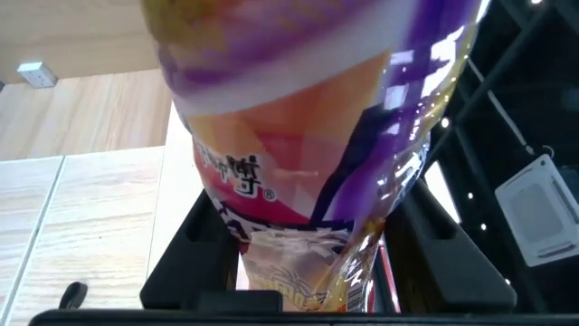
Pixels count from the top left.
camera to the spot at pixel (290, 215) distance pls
The spot at pixel (290, 215) appears at a camera distance of 7.3 centimeters.
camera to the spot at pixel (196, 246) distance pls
The spot at pixel (196, 246) appears at a camera distance of 7.9 centimeters.
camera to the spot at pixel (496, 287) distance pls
The spot at pixel (496, 287) appears at a camera distance of 6.6 centimeters.
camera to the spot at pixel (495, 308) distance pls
The spot at pixel (495, 308) appears at a camera distance of 6.3 centimeters.
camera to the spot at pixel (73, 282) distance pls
The spot at pixel (73, 282) appears at a camera distance of 28.4 centimeters.
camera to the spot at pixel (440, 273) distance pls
The spot at pixel (440, 273) appears at a camera distance of 7.0 centimeters.
